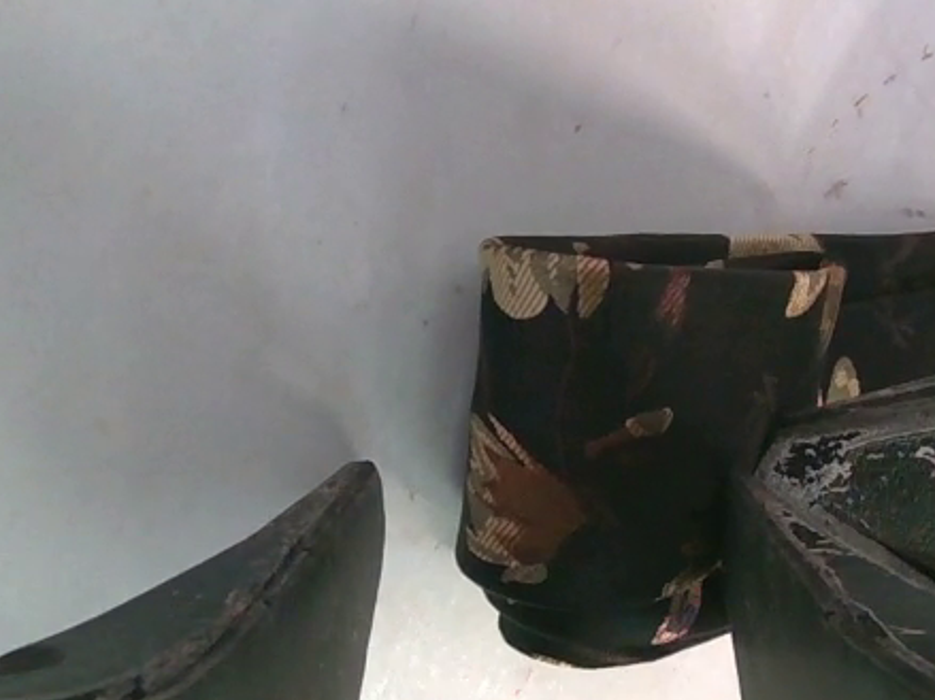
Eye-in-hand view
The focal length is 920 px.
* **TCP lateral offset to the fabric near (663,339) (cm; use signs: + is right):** +1.7
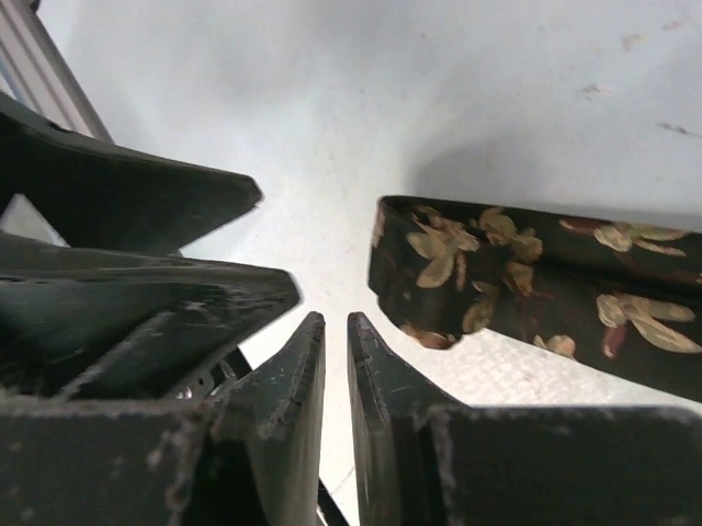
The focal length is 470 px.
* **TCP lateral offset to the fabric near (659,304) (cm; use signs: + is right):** +11.2
